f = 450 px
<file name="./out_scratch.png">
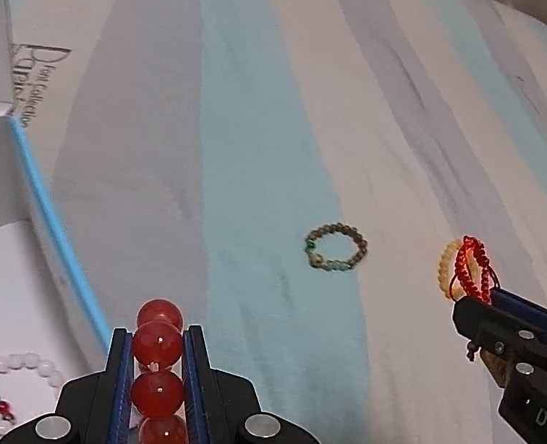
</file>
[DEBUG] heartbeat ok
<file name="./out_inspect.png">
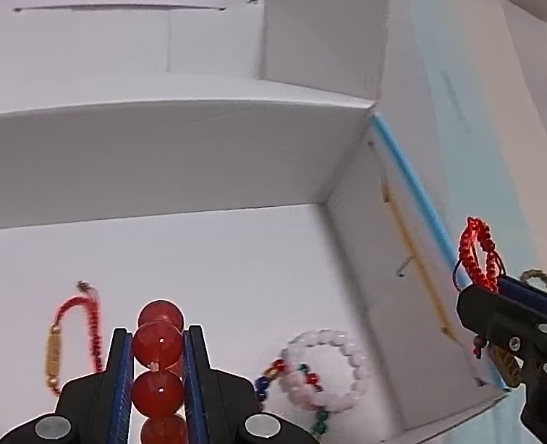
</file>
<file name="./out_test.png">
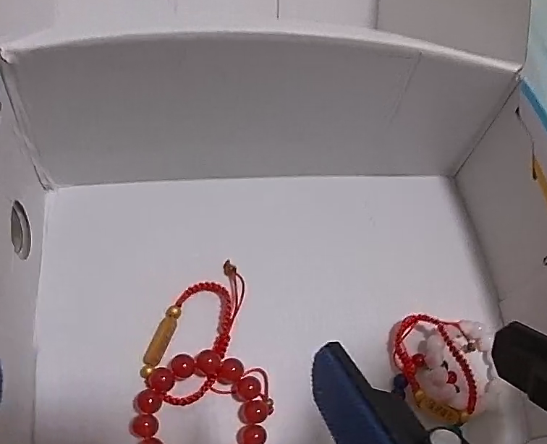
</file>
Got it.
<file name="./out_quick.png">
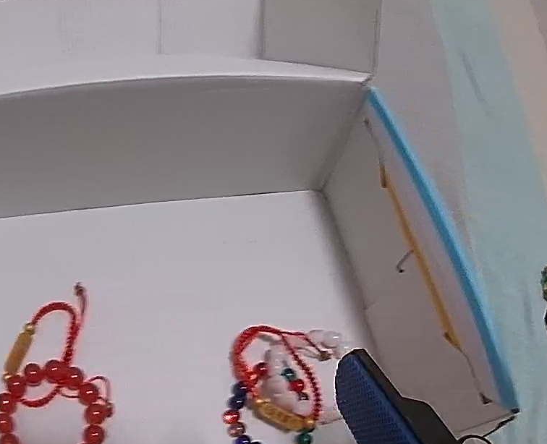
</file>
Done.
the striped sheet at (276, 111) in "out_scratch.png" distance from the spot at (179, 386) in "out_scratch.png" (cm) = 47.8
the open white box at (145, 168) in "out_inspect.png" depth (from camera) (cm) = 31.3
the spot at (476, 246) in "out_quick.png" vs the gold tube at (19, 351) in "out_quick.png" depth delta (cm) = 15.6
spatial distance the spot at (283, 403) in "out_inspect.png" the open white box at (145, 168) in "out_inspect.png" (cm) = 19.8
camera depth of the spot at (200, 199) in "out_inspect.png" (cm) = 36.3
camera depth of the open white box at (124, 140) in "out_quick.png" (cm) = 27.8
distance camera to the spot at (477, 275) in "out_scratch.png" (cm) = 21.2
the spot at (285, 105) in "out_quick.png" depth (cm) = 29.6
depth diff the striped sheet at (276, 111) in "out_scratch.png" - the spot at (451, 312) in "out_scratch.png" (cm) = 11.9
